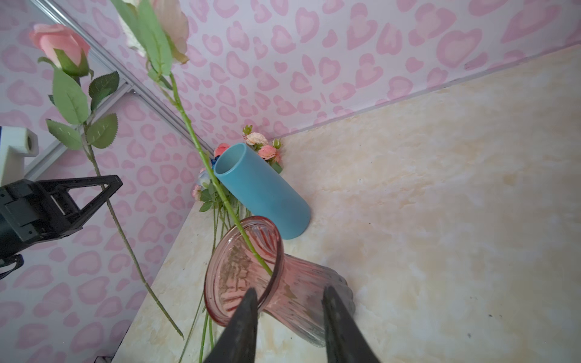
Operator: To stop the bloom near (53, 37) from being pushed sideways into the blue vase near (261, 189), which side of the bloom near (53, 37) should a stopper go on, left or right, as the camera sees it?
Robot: Right.
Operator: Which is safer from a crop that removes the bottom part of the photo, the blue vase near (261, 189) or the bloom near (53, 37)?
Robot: The bloom.
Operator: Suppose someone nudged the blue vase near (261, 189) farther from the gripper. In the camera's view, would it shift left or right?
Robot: Left.
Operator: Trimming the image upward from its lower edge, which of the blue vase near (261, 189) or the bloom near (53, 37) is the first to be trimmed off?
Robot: The blue vase.
